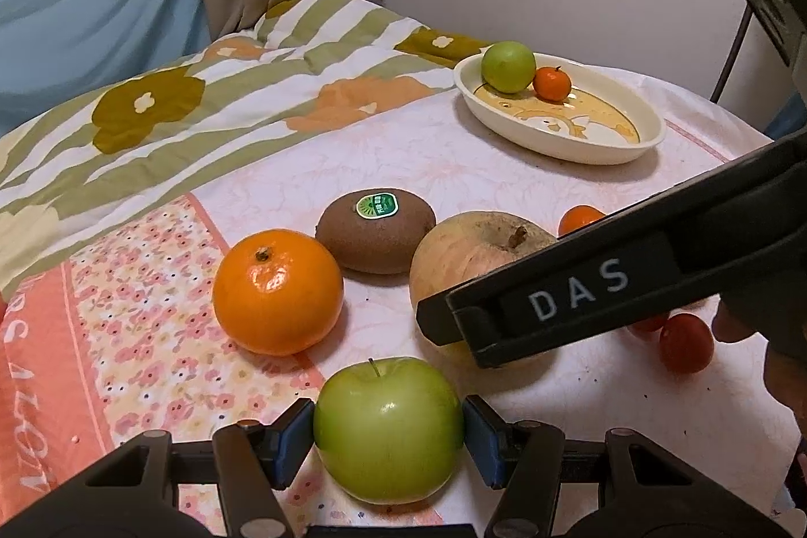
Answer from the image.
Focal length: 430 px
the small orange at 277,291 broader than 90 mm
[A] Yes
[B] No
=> [B] No
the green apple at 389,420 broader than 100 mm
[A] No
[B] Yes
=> [A] No
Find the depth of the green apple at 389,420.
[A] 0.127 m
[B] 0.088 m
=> [A] 0.127 m
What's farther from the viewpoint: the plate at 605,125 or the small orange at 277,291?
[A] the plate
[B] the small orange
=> [A] the plate
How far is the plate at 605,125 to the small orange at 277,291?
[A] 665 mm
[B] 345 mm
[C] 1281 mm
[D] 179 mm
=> [B] 345 mm
